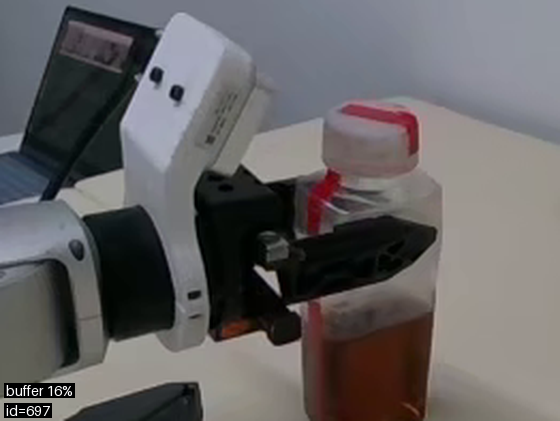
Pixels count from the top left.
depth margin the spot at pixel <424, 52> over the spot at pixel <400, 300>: 20.3 in.
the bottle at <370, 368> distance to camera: 14.2 in.
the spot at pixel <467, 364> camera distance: 17.5 in.
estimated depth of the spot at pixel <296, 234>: 13.1 in.
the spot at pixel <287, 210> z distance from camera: 13.1 in.
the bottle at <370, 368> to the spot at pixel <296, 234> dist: 2.9 in.
